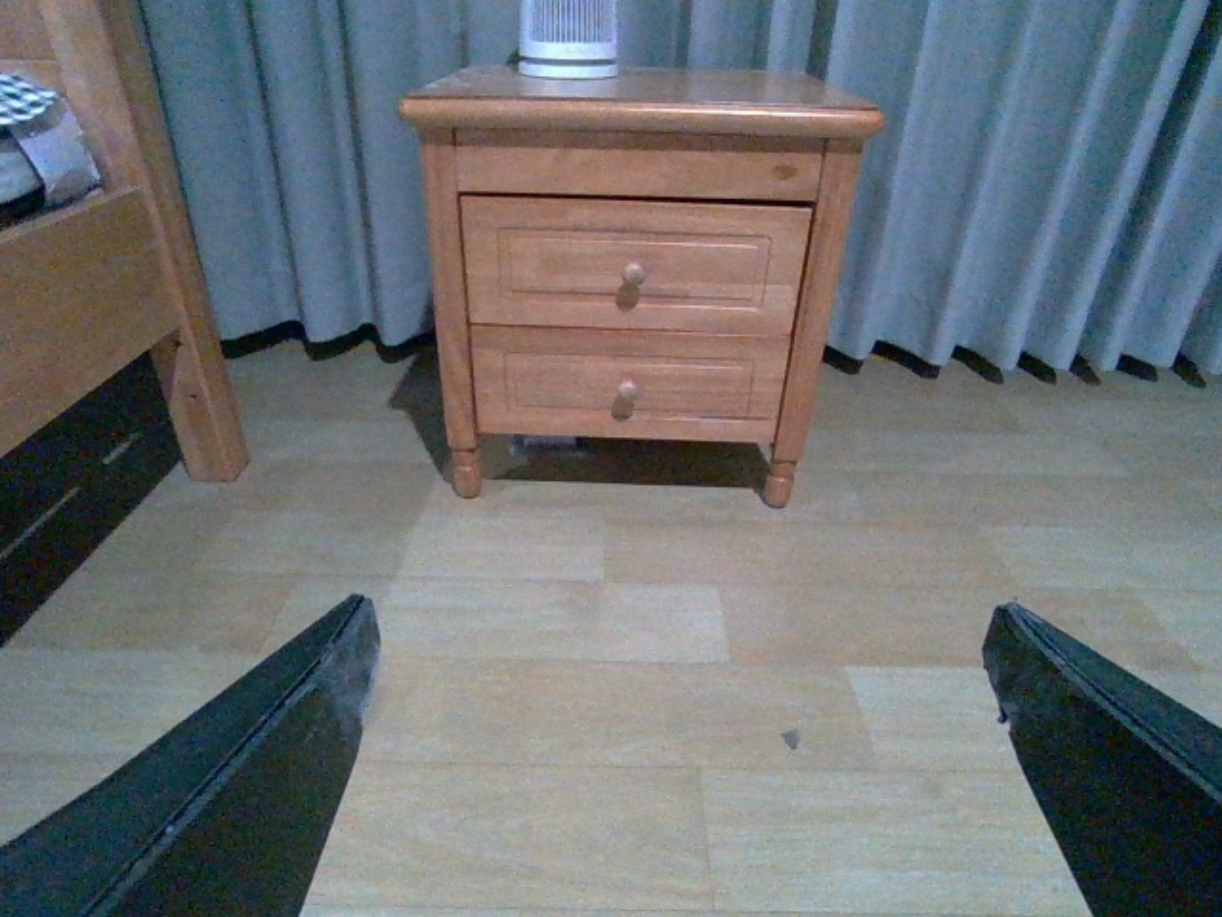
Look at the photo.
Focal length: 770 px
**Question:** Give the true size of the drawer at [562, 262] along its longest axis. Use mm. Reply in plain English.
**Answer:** Roughly 357 millimeters.

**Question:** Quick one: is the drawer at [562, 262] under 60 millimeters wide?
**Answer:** No.

